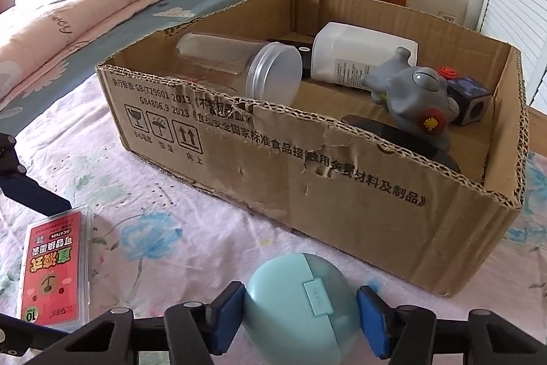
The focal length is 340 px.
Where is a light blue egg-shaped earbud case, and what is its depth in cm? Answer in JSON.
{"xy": [302, 316], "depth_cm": 12.6}
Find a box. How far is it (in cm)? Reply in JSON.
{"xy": [426, 223], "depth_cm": 12.9}
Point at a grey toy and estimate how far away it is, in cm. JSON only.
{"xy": [414, 93], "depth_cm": 17.8}
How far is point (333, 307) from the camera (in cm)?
12.8
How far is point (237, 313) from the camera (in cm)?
12.6
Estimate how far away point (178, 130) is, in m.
0.175
